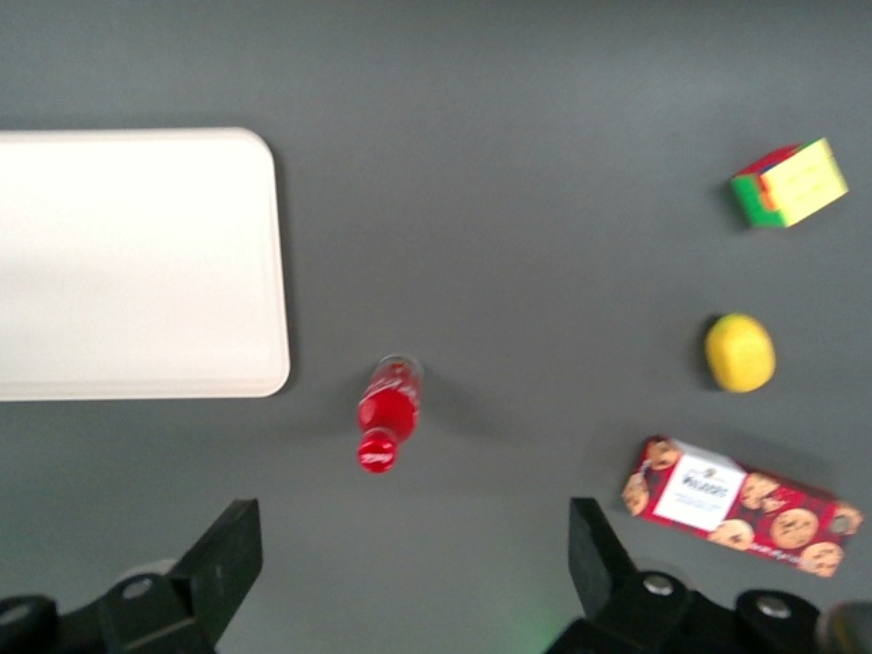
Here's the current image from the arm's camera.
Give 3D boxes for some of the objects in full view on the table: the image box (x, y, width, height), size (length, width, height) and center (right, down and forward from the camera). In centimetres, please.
red soda bottle: [357, 354, 65, 119], [4.8, 4.4, 18.1], [-3.7, 6.5, 47.1] cm
colorful puzzle cube: [730, 139, 117, 89], [7.1, 6.4, 5.9], [32.7, -13.7, 49.4] cm
yellow lemon: [704, 313, 71, 79], [7.2, 5.7, 5.4], [30.1, 2.3, 52.9] cm
red cookie box: [623, 436, 239, 142], [23.8, 9.0, 4.9], [32.7, 18.9, 56.7] cm

